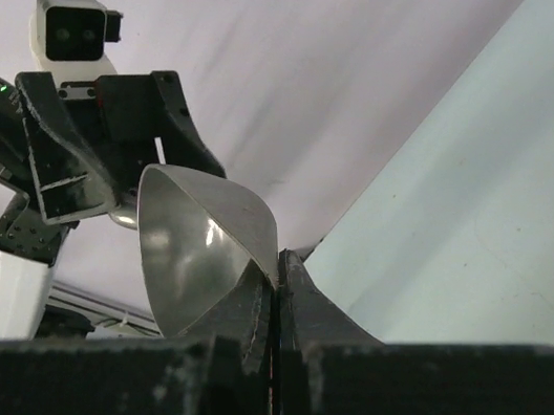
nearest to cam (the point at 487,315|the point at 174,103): The point at 174,103.
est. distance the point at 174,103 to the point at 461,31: 603 mm.
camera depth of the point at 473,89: 686 mm.
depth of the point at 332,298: 748 mm.
